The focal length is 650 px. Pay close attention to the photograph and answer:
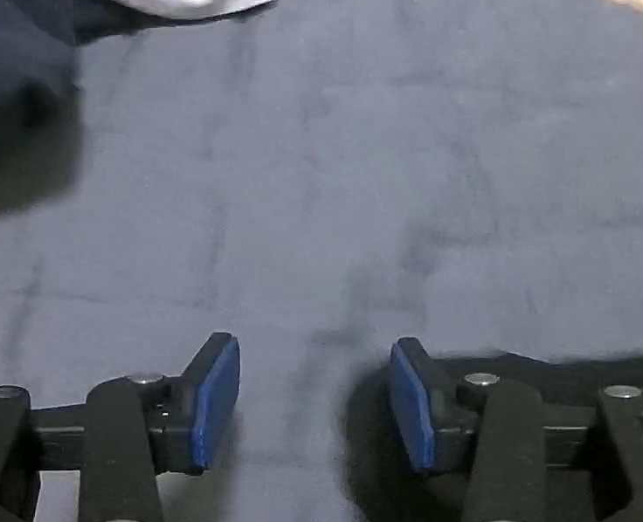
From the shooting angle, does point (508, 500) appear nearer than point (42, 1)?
Yes

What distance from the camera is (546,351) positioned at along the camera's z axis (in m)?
0.243

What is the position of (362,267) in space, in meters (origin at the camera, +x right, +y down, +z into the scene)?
(0.016, 0.003, 0.249)

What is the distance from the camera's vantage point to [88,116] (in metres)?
0.267

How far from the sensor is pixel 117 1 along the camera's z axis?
30.4 cm

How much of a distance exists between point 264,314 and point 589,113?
0.248 meters

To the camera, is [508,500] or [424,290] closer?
[508,500]

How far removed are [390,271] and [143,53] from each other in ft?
0.536

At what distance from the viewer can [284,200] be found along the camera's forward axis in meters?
0.262

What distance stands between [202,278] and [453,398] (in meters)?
0.139

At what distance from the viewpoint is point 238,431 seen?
7.78 inches

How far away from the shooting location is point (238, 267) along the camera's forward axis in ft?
0.774

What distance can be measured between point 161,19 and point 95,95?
72 mm

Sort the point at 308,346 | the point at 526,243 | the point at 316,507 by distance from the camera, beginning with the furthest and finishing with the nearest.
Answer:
the point at 526,243 > the point at 308,346 > the point at 316,507

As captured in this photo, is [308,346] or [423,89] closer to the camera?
[308,346]

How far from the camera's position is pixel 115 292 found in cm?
21.8

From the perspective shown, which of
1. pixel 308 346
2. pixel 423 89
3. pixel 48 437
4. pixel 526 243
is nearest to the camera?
pixel 48 437

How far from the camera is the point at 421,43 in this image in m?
0.363

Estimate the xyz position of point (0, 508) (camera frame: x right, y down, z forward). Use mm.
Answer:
(-36, 29, 65)

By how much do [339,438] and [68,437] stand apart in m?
0.123

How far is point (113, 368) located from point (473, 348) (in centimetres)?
12.8

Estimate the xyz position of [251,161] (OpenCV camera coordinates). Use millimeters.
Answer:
(-30, -42, 272)

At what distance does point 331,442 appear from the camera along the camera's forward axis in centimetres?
20.2
